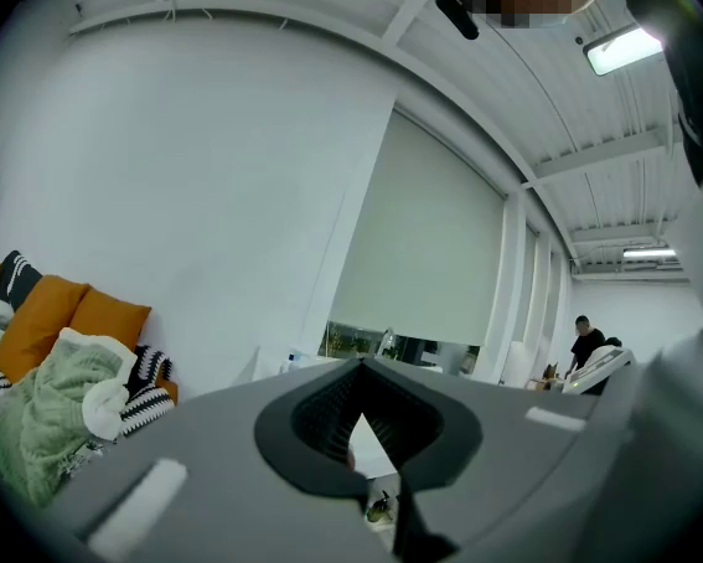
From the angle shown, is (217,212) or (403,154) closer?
(217,212)

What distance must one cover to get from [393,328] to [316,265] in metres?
0.63

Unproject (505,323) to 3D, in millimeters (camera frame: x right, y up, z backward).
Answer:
(1421, -411, -1423)

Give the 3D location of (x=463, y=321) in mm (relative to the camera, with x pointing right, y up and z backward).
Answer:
(897, -338, -1362)

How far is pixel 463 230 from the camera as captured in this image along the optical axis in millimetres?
1330

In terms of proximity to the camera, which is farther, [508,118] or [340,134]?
[508,118]

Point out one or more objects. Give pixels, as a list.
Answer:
- person (587,341)

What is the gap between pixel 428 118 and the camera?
43.42 inches

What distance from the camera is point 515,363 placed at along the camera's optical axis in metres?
1.93

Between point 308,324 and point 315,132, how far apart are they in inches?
35.30

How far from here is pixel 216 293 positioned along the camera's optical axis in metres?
0.64

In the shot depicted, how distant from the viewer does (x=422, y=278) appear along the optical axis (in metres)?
1.18

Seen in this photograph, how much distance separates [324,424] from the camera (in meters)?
0.08

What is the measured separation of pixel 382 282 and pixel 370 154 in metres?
0.71

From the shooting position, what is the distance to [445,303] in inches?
49.96

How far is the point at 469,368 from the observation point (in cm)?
181.2

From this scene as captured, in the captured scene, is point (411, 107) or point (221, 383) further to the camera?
point (411, 107)

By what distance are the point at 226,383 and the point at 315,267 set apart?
0.62m
